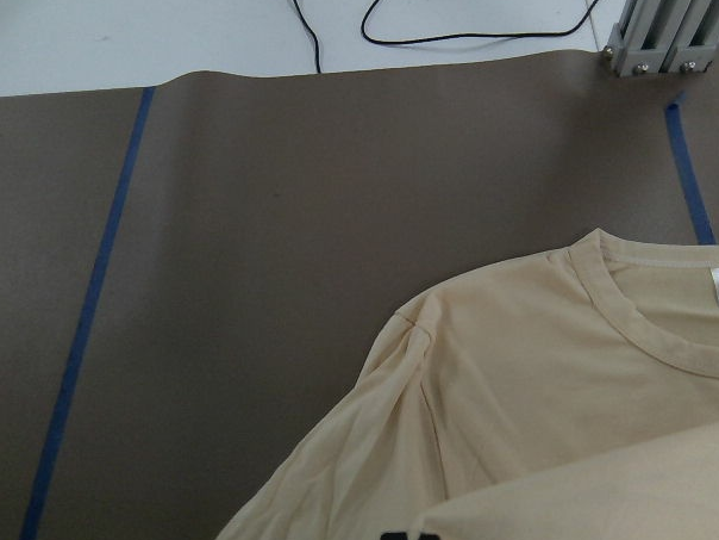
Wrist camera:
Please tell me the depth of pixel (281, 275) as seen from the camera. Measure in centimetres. Approximately 36.4 cm
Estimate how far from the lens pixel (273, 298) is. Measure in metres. Approximately 0.358 m
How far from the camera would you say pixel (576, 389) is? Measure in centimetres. Approximately 30.7 cm
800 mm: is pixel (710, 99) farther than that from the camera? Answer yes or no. No
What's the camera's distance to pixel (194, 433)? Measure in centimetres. Approximately 32.2 cm
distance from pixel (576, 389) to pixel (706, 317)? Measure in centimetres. Approximately 8.8 cm
